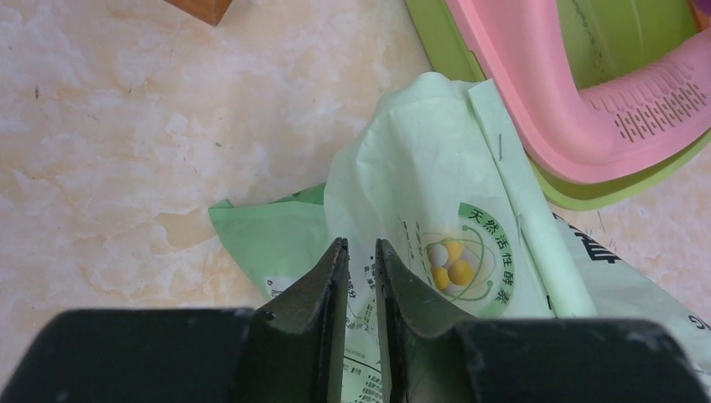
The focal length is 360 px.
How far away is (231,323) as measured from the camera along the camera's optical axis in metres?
0.03

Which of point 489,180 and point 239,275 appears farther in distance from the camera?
point 239,275

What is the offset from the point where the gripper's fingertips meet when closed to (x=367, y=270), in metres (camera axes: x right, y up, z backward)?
(0.003, -0.015, -0.032)

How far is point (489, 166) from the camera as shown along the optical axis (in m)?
0.14

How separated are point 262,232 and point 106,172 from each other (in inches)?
4.79

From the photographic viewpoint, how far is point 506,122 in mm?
144

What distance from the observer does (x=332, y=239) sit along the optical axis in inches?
8.18

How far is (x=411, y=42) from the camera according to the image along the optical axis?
0.35 metres

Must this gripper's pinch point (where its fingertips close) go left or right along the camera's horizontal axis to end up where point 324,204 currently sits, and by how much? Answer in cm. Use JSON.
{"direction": "left", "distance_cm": 2.1}

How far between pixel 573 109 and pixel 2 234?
0.39 metres

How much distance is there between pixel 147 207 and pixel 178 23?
0.15 metres

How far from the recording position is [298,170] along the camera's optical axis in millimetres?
297

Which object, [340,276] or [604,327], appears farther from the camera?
[340,276]

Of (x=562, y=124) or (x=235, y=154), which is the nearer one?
(x=562, y=124)

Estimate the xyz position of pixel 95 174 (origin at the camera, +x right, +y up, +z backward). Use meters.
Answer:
(-0.187, 0.019, -0.251)

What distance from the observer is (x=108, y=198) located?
0.25m

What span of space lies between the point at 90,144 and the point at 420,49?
0.942 feet

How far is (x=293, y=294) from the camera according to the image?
0.09 m

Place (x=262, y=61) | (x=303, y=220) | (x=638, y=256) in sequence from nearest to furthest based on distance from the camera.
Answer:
(x=303, y=220), (x=262, y=61), (x=638, y=256)

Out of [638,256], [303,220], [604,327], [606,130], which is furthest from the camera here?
[638,256]

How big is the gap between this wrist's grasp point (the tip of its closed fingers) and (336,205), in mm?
54

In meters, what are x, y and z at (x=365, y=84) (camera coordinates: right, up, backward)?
(0.003, 0.105, -0.326)

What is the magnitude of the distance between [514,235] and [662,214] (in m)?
0.42

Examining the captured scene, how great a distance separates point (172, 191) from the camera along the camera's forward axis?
26.6 cm

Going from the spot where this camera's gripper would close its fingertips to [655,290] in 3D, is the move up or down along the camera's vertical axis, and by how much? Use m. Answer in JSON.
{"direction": "down", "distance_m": 0.021}

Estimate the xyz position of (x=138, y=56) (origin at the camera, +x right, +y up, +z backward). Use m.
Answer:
(-0.168, 0.109, -0.271)

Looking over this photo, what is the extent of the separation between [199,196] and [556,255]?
0.24 meters
